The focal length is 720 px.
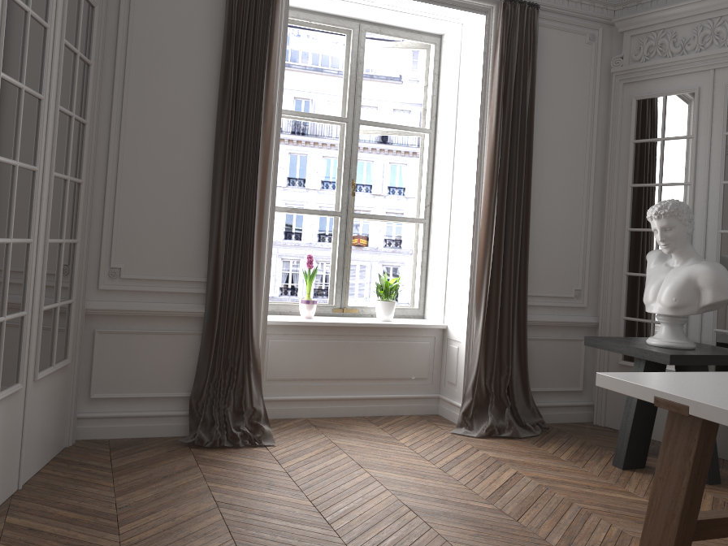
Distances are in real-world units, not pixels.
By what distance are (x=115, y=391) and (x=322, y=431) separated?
4.43 ft

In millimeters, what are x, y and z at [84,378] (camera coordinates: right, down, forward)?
(-1661, 623, 4339)

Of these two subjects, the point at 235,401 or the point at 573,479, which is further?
the point at 235,401

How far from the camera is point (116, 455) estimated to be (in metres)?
4.08

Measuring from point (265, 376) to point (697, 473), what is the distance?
3.00 metres

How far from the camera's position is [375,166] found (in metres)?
8.61

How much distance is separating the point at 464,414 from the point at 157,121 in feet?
9.34

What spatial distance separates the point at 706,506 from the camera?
152 inches

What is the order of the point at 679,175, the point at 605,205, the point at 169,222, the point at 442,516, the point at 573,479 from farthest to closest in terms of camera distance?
the point at 605,205 → the point at 679,175 → the point at 169,222 → the point at 573,479 → the point at 442,516

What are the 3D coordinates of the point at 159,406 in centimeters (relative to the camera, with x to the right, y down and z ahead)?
(-126, 82, 451)

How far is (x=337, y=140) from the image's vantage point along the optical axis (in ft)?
27.9

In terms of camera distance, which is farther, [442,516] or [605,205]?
[605,205]

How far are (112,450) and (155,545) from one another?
1.34 metres

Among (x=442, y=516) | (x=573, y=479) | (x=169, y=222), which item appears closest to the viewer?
(x=442, y=516)

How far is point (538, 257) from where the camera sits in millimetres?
5445

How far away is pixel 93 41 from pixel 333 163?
4.67 metres

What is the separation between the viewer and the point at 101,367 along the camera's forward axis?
436 centimetres

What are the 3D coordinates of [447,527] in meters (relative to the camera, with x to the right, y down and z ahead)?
(0.38, 1.15, 3.33)

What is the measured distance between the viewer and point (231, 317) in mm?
4518

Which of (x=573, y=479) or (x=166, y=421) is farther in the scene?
(x=166, y=421)

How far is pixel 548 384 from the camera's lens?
5.53 metres

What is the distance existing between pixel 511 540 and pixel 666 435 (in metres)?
0.82

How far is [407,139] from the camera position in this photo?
8.66 metres
